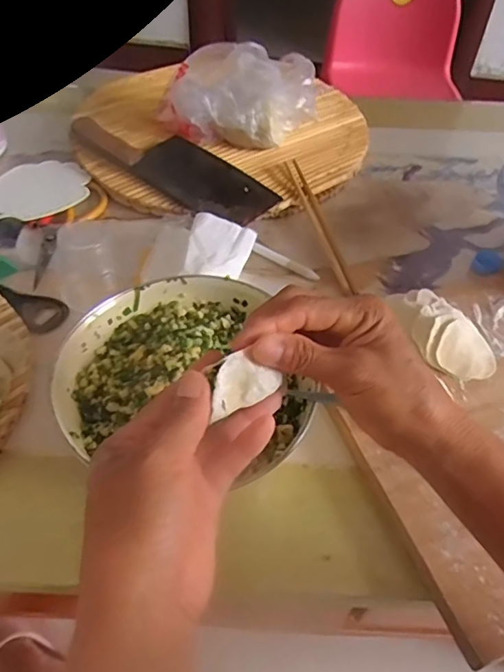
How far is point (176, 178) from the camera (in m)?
0.678
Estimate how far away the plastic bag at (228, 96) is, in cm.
73.1
